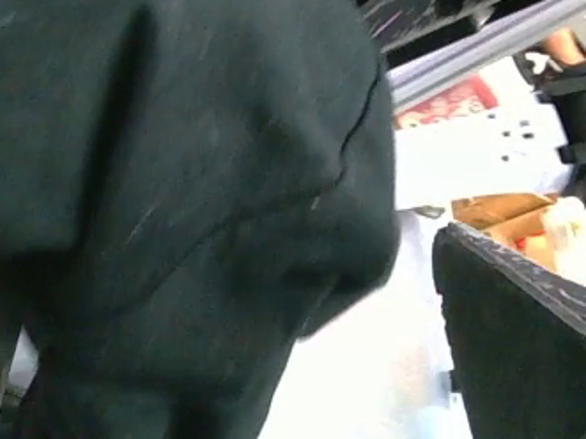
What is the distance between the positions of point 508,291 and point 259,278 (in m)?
0.042

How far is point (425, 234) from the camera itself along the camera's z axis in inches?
41.07

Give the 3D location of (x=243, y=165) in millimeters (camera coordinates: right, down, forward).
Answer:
(-8, -9, 114)

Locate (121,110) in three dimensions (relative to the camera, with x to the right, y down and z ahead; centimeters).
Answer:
(-2.6, -1.6, 10.1)

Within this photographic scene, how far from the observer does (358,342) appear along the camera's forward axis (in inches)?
31.27

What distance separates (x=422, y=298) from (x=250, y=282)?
85.6 centimetres

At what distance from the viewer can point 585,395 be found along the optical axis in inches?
3.57

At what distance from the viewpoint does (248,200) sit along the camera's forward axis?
0.117 m

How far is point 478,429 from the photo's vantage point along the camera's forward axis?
0.128 meters

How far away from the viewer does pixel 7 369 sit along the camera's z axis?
0.440 feet

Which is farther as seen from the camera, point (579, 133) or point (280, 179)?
point (579, 133)

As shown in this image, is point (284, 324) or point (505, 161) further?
point (505, 161)

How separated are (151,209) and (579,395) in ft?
0.210

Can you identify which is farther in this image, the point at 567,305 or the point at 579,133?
the point at 579,133

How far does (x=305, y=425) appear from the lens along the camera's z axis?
67.1 centimetres

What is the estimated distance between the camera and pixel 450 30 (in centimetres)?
20.3

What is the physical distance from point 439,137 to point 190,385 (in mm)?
410
